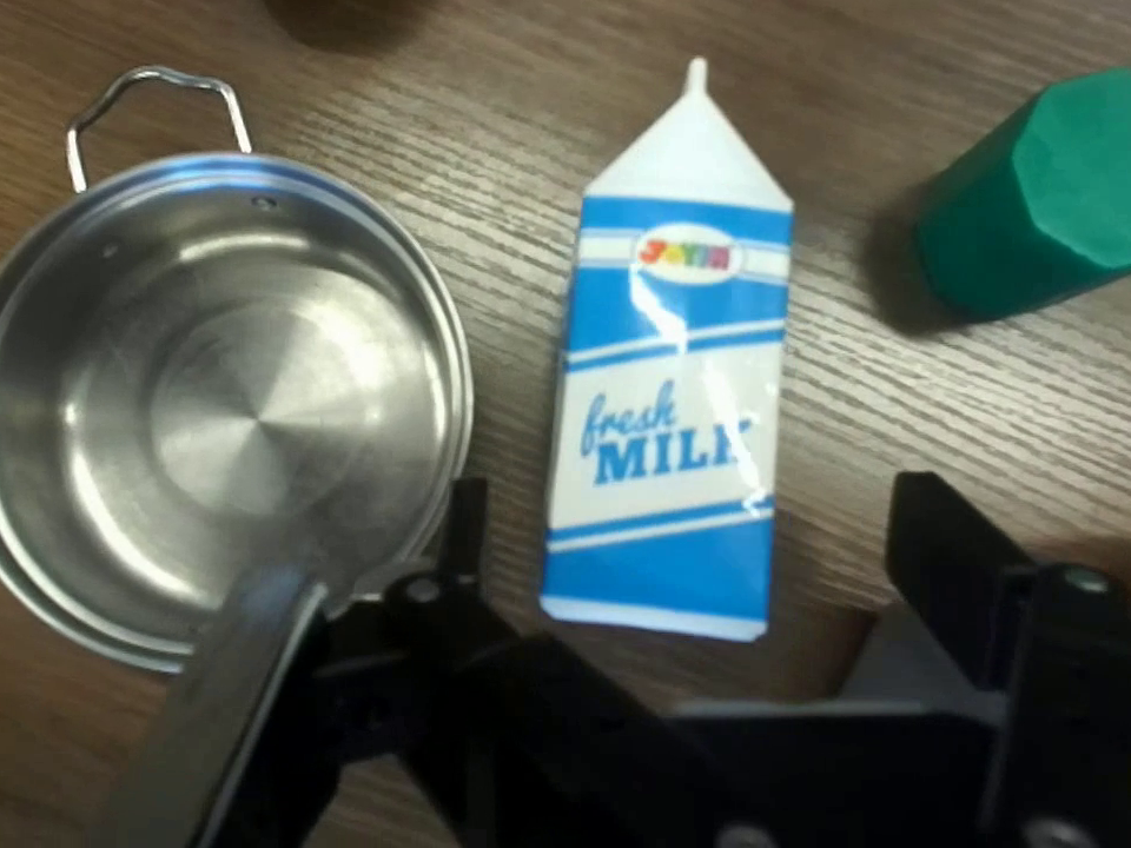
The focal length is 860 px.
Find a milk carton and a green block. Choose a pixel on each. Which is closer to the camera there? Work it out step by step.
Milk carton: pixel (672, 423), depth ≈ 13.6 cm
Green block: pixel (1080, 196), depth ≈ 16.2 cm
Comparison: 13.6 < 16.2
Closer: milk carton
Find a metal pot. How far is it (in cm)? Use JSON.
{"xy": [218, 388], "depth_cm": 19.4}
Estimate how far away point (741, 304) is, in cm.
13.8
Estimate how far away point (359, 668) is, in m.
0.112
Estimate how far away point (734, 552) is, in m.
0.134
